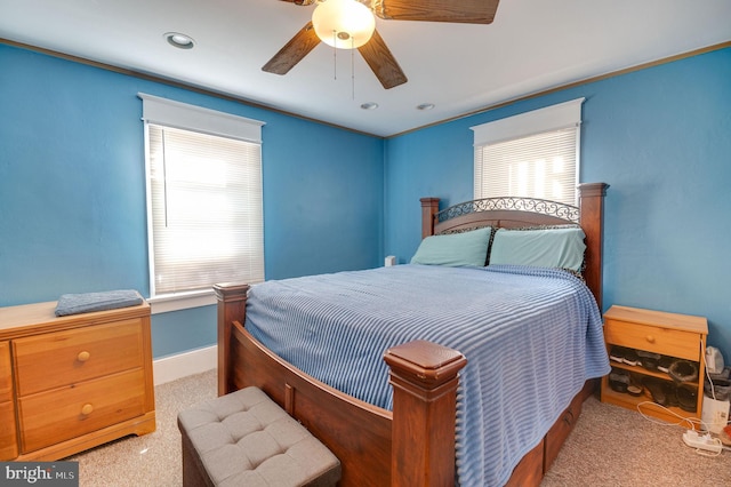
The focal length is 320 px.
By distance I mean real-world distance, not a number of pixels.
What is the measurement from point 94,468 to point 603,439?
283 centimetres

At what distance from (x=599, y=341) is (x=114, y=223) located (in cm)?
346

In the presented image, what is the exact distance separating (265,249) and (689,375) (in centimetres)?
341

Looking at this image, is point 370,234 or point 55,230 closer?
point 55,230

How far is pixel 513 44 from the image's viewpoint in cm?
208

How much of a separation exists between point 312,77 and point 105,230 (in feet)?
6.48

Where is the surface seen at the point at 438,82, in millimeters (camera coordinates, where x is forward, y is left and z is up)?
(2674, -615, 1360)

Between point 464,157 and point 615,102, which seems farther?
point 464,157

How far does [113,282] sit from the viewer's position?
2.42m

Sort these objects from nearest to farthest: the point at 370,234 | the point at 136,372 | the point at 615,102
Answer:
the point at 136,372 < the point at 615,102 < the point at 370,234

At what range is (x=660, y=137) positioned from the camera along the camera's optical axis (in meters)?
2.32

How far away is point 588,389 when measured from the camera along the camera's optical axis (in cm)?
225

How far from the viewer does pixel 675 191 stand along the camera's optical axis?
89.0 inches

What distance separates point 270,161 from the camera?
10.6 ft

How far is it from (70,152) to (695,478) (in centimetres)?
418

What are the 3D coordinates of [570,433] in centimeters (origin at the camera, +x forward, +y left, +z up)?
(190, -124, -115)

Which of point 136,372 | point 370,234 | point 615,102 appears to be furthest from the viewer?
point 370,234

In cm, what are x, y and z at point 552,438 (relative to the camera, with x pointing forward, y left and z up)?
(158, -94, -98)

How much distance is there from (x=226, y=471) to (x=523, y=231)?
2.61 m

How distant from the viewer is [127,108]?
2.44 m

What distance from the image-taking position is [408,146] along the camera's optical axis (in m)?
4.07

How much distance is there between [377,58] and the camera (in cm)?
177

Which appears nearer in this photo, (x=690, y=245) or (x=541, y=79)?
(x=690, y=245)
